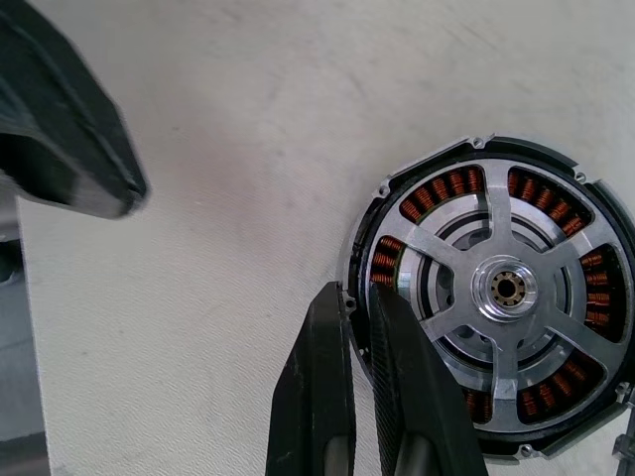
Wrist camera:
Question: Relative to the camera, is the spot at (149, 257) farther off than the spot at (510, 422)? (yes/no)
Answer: Yes.

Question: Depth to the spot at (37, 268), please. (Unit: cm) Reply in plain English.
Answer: The spot at (37, 268) sits about 13.9 centimeters away.

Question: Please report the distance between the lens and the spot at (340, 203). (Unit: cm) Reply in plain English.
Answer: I'd estimate 14.4 centimeters.

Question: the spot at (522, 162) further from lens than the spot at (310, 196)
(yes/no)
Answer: No.

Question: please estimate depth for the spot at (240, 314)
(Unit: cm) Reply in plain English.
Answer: That's 13.6 centimeters.

